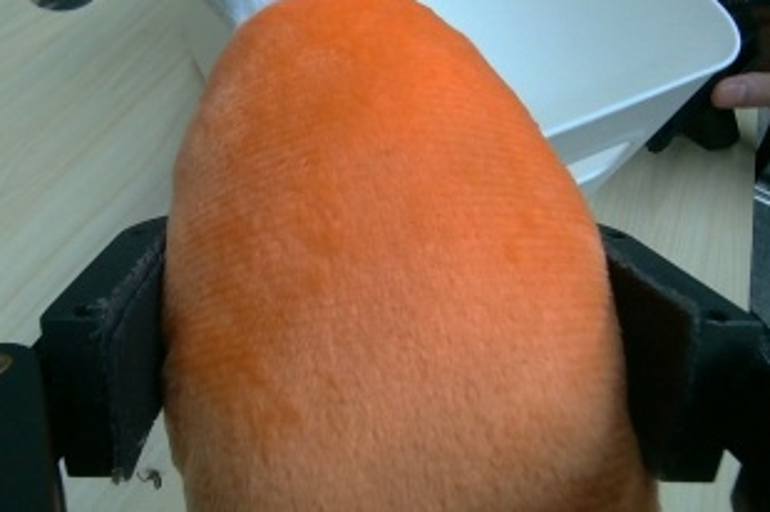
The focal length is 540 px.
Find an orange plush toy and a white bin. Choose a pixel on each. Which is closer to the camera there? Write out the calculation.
Orange plush toy: pixel (396, 374), depth ≈ 5.6 cm
White bin: pixel (604, 36), depth ≈ 28.0 cm
Comparison: 5.6 < 28.0
Closer to the camera: orange plush toy
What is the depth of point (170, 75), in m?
0.366
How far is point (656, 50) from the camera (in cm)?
26.1
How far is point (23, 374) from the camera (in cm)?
6.2
